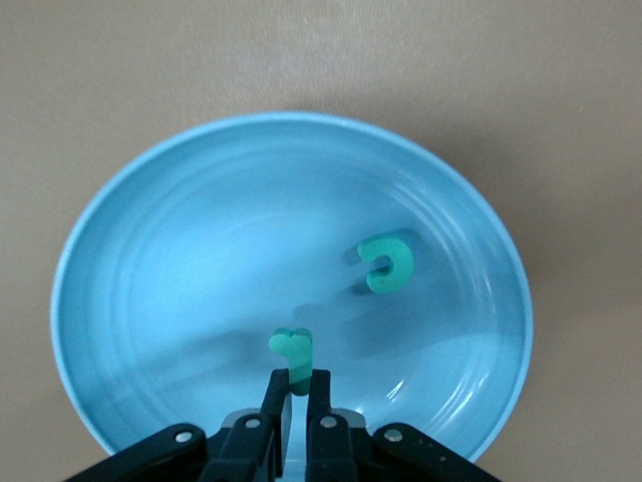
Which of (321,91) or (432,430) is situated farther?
(432,430)

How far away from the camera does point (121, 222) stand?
0.508 feet

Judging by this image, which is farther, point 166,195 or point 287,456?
point 287,456

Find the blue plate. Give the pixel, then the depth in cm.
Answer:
(180, 261), 16.8 cm

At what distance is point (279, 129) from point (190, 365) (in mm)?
118

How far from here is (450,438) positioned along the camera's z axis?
7.30 inches

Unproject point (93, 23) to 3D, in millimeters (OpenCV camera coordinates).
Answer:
(-87, -84, 146)

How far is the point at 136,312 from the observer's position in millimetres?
173

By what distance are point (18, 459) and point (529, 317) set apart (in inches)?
10.63

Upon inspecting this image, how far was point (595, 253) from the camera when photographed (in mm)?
175

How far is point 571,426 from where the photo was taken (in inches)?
8.07

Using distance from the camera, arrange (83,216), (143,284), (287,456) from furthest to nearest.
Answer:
(287,456) > (143,284) > (83,216)

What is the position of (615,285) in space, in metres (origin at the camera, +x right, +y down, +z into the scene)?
(0.136, 0.019, 0.180)

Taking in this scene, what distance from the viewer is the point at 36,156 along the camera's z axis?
162mm

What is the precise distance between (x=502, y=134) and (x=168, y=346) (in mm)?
174

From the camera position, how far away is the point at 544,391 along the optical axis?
0.198 meters

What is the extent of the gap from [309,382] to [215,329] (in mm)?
55

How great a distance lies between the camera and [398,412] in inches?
7.51
